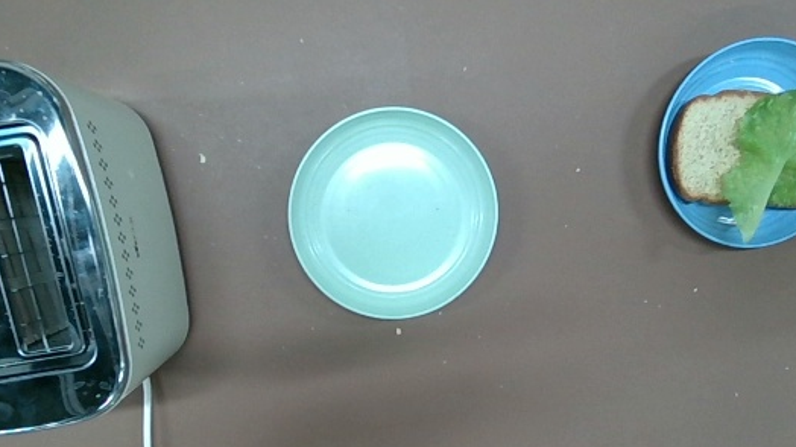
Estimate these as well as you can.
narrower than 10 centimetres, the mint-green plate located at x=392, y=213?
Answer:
No
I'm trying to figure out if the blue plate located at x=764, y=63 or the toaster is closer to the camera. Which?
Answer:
The toaster
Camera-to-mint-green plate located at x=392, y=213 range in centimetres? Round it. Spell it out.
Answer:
Fifty-seven centimetres
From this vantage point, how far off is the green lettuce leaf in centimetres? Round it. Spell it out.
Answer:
Fifty-four centimetres
